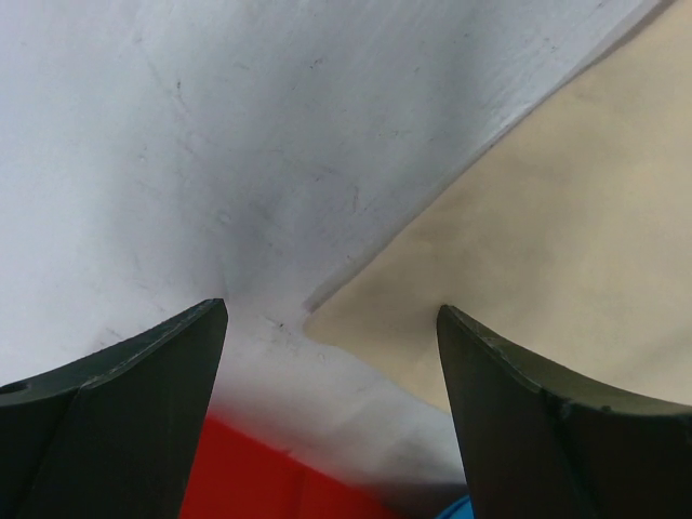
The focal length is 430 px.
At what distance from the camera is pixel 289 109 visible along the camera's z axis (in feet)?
0.385

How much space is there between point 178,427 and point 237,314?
0.182 ft

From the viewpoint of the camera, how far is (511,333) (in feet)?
0.509

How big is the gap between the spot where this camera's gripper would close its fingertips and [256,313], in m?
0.029

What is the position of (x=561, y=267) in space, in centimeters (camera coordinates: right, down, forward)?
(7.1, 0.1, 13.8)

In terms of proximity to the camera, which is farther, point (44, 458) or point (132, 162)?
point (132, 162)

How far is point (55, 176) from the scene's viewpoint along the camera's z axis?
134 millimetres

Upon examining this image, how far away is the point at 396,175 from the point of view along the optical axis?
12.5 centimetres

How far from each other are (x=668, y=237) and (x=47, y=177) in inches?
7.72

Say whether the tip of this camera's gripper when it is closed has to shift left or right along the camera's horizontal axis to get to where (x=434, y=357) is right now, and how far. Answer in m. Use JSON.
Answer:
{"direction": "right", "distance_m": 0.040}

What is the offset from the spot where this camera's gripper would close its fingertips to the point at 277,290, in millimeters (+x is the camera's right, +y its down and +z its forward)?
(-19, -8, 3)

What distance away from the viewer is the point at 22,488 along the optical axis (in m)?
0.061

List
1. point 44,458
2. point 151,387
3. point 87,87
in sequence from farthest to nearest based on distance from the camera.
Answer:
point 87,87
point 151,387
point 44,458

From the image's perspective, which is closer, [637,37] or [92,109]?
[637,37]

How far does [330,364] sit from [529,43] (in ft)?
0.417

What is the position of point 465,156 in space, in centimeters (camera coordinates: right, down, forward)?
(3.5, -3.1, 12.1)

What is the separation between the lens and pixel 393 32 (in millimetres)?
105

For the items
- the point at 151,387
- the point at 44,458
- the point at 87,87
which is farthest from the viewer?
the point at 87,87

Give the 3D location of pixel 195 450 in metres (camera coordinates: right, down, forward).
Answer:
(-0.043, 0.054, 0.123)

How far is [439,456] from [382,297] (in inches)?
3.87

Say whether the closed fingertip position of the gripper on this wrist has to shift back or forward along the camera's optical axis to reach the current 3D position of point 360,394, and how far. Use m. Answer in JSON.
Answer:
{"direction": "forward", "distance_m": 0.030}

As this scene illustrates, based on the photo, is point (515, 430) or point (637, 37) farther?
point (637, 37)

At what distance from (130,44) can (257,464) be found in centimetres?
17.1

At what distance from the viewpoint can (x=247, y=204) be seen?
134 millimetres

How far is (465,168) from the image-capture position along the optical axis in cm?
12.3

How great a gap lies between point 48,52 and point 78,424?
10.1cm

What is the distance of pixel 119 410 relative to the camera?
82mm
